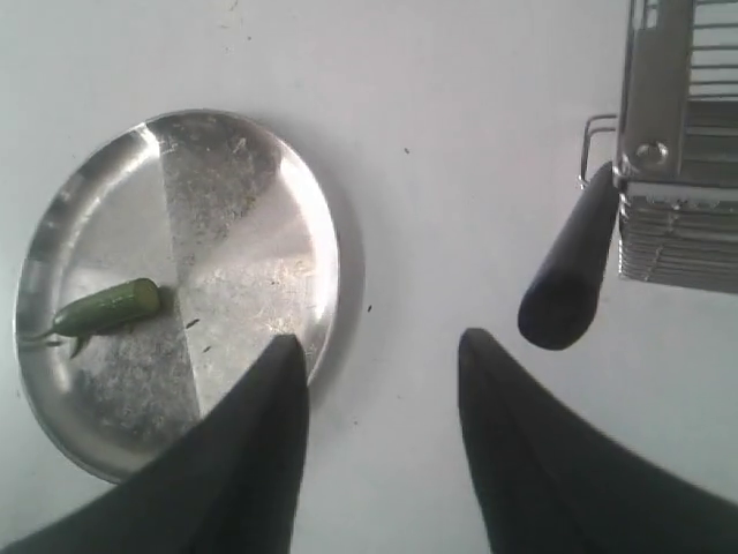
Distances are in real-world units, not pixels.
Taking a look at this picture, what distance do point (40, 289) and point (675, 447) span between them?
415 mm

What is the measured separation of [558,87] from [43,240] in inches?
14.65

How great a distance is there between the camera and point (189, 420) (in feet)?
1.152

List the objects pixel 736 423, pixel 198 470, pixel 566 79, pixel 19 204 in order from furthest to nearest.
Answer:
pixel 19 204
pixel 566 79
pixel 736 423
pixel 198 470

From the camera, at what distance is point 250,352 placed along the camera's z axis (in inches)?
13.92

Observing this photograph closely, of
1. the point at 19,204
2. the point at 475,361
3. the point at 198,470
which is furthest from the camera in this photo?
the point at 19,204

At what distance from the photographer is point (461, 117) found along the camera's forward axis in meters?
0.379

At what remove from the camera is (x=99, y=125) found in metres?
0.474

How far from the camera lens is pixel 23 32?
0.540 m

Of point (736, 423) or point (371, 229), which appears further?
point (371, 229)

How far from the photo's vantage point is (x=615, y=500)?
0.062 meters

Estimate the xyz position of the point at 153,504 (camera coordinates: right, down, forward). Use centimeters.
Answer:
(-2.5, 3.0, 6.6)

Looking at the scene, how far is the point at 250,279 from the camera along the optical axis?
369 millimetres

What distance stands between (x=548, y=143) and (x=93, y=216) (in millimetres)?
323

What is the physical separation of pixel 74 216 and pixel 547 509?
431 mm

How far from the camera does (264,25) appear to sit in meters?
0.453

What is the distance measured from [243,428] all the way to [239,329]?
28.5 cm

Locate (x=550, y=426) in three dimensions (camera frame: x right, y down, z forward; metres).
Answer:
(0.026, 0.025, 0.080)

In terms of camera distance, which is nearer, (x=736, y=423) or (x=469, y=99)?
(x=736, y=423)

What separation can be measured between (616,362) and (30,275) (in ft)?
1.288

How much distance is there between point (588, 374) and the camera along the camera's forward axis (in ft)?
1.025

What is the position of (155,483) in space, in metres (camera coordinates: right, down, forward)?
(-0.027, 0.029, 0.072)
